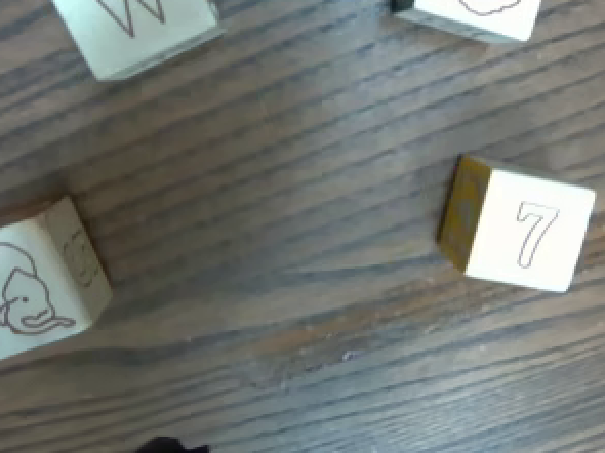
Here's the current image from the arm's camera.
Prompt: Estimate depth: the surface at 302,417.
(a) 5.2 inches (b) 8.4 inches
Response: b

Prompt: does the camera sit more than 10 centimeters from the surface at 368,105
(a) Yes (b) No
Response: a

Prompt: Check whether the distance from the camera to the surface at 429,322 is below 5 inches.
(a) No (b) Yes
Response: a

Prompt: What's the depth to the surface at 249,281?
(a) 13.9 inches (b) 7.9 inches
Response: b

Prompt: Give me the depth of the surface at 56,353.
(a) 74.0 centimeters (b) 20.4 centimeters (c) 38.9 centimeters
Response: b

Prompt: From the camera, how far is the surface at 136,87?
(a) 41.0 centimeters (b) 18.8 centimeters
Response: b

